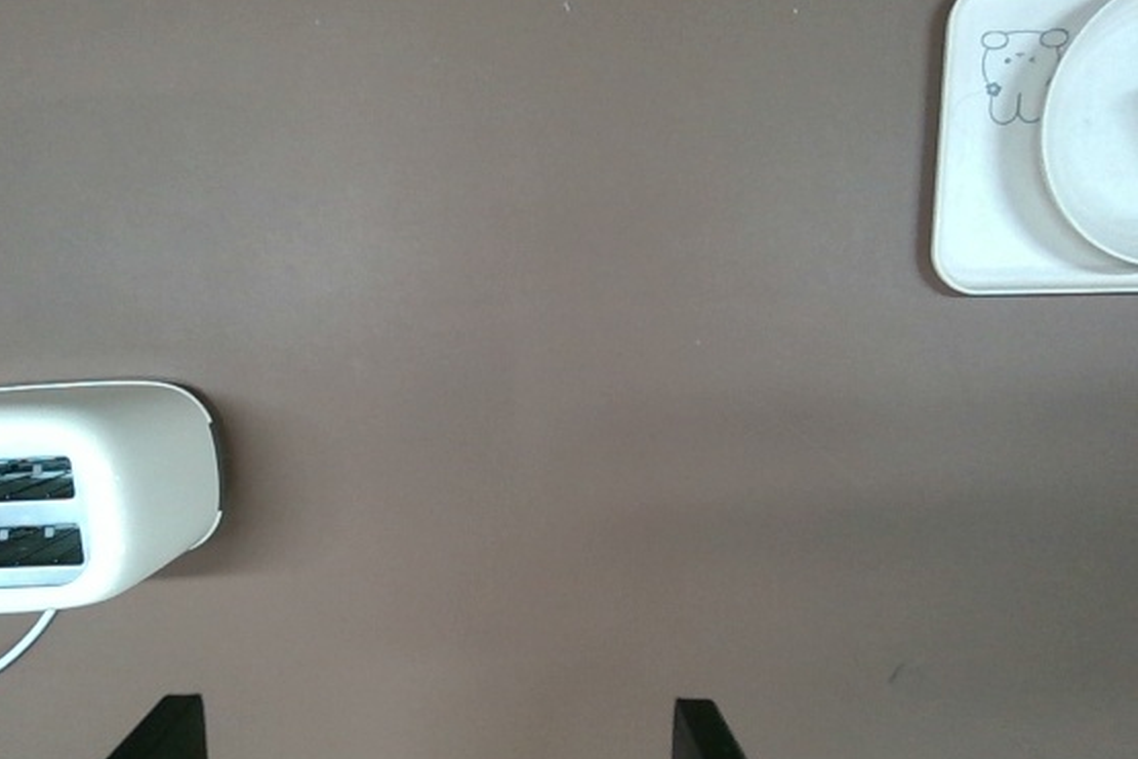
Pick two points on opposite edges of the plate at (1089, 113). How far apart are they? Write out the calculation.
Physical span ~ 14.9 cm
Edges: (1089, 21), (1089, 241)
Span in pixels = 241 - 21 = 220 px
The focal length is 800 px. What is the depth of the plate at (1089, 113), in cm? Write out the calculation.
Depth = focal length * physical span / span in pixels = 800 * 14.9 / 220 = 54.2 cm
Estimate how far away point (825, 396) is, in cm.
60.4
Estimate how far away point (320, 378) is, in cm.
61.3
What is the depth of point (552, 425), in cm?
61.3
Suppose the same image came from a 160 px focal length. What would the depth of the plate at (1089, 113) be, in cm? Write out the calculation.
Depth = focal length * physical span / span in pixels = 160 * 14.9 / 220 = 10.8 cm
